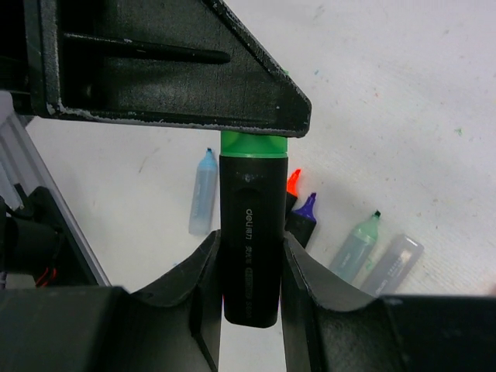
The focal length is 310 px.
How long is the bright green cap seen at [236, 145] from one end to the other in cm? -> I'd say 2.5 cm.
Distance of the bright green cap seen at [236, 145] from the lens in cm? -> It's 11.1 cm away.
